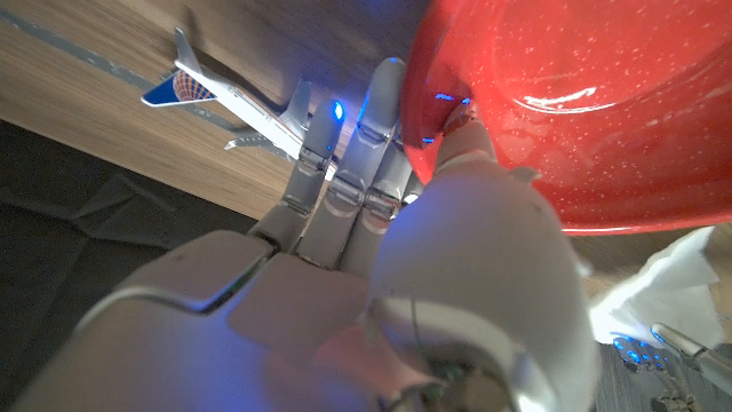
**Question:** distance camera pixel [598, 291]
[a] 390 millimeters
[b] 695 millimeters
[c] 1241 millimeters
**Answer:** [a]

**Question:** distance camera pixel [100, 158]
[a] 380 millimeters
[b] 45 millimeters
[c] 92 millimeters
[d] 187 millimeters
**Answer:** [a]

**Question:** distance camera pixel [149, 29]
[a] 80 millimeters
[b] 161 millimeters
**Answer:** [b]

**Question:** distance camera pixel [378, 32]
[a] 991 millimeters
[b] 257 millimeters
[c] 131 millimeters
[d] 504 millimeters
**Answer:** [c]

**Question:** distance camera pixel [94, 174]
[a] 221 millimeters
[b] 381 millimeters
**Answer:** [b]

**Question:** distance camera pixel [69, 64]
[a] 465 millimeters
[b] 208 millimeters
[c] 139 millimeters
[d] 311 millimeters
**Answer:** [b]

